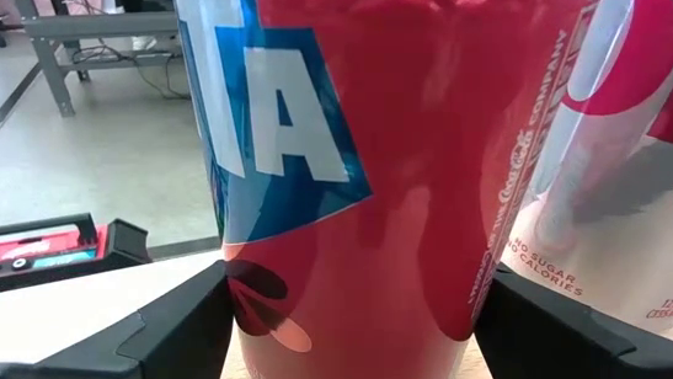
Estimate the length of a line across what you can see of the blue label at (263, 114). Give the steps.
Actual span ≈ 3.0 cm
Endpoints: (234, 26), (300, 225)
Span in the image = sqrt((300 - 234)^2 + (225 - 26)^2) = 210 px
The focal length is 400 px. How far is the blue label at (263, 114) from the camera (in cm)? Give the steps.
Depth = focal length * actual span / span in the image = 400 * 3.0 / 210 = 5.7 cm
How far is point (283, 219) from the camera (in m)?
0.064
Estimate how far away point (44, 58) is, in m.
2.344
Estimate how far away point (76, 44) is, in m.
2.588
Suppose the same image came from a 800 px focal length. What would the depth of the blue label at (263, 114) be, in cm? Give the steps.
Depth = focal length * actual span / span in the image = 800 * 3.0 / 210 = 11.4 cm
